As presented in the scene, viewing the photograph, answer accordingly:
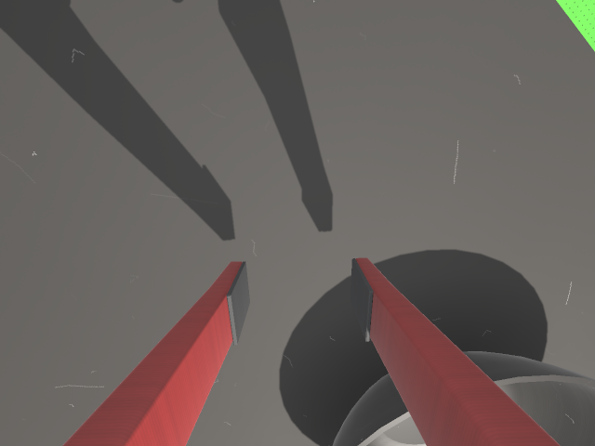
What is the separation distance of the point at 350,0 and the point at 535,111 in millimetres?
93

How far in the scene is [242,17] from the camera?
0.275 feet

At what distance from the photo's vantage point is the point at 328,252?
0.376 ft

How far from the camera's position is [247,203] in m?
0.105

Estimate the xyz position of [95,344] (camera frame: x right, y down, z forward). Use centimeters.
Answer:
(-10.9, 6.5, 12.2)

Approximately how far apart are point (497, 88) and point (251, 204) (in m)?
0.118

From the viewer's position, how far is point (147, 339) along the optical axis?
4.86 inches

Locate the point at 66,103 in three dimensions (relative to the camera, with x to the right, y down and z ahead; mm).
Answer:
(-90, -46, 88)

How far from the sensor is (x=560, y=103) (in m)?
0.100

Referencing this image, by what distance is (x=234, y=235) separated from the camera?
0.357 ft

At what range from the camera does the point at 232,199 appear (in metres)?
0.104

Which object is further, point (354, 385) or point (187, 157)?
point (354, 385)

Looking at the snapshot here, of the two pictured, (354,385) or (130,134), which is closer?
(130,134)

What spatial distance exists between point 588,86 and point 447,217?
0.256 feet

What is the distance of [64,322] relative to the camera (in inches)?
4.61

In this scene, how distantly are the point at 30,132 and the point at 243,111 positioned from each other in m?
0.085

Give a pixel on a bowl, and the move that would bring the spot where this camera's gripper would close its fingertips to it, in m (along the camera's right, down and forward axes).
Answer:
(537,400), offset (0.140, 0.081, 0.044)

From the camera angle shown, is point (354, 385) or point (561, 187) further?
point (354, 385)
